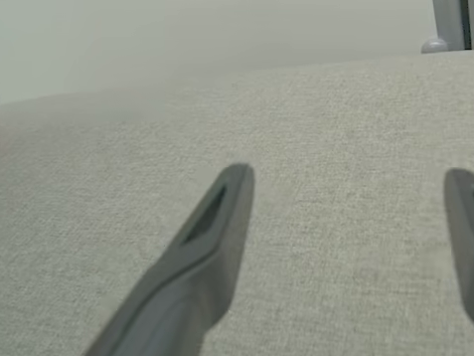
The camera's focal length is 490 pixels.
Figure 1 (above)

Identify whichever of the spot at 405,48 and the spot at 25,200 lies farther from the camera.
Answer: It's the spot at 405,48.
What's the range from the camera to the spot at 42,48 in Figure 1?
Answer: Close to 103.1cm.
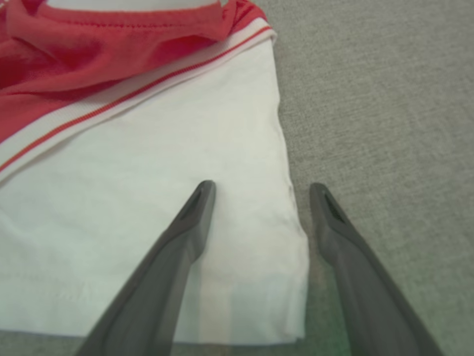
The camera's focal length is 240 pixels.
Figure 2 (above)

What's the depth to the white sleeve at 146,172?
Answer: About 11.0cm from the camera.
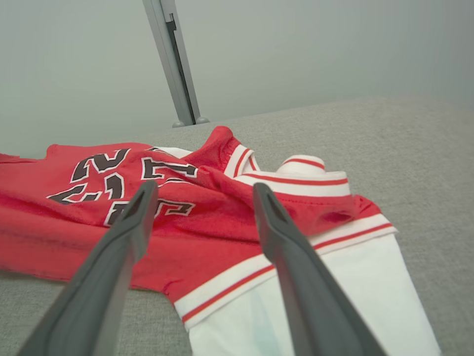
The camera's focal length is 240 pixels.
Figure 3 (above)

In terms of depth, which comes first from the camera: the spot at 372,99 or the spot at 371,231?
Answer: Going with the spot at 371,231.
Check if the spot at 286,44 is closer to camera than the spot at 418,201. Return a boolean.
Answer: false
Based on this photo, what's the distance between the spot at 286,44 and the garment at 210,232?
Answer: I get 54.8cm.
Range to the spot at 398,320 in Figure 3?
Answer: Around 14.7cm.
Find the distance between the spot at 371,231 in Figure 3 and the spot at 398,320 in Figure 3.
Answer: 5.9cm or so.
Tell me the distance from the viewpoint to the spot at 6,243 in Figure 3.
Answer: I'd estimate 17.6cm.
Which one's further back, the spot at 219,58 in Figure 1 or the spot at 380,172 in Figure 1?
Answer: The spot at 219,58 in Figure 1 is the more distant one.
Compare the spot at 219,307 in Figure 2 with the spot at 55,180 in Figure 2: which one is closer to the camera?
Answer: The spot at 219,307 in Figure 2.
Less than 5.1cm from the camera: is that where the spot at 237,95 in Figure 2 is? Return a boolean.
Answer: false
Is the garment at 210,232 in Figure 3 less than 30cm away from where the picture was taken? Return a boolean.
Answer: true
